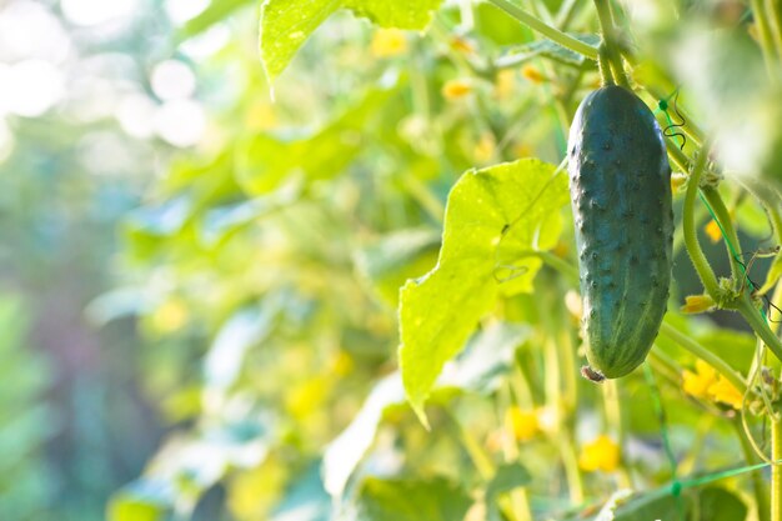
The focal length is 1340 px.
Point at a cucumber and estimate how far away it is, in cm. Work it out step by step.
Position in the image: (620, 228)
Edges: (615, 85), (622, 375)
Span in pixels = sqrt((622 - 615)^2 + (375 - 85)^2) = 290 px
Actual span: about 10.3 cm
Distance from the camera = focal length * actual span / span in pixels = 1340 * 10.3 / 290 = 47.6 cm
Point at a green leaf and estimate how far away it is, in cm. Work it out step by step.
Position in the image: (477, 264)
Edges: (405, 389), (540, 161)
Span in pixels = sqrt((540 - 405)^2 + (389 - 161)^2) = 265 px
Actual span: about 11.4 cm
Distance from the camera = focal length * actual span / span in pixels = 1340 * 11.4 / 265 = 57.6 cm
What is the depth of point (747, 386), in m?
0.55
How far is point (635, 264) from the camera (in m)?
0.47
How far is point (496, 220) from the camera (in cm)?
56.9
